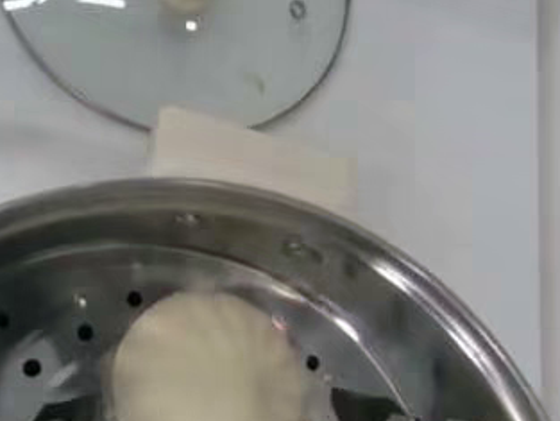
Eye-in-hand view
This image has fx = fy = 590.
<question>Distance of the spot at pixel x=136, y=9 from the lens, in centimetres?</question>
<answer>44.0 centimetres</answer>
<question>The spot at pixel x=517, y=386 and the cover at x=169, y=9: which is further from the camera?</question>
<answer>The cover at x=169, y=9</answer>
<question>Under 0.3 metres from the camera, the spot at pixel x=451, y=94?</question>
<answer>No</answer>
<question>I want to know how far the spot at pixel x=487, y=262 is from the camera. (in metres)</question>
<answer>0.504 metres</answer>
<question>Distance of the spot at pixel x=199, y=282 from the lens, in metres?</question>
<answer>0.253 metres</answer>
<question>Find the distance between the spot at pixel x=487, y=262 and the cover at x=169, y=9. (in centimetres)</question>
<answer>32.0 centimetres</answer>
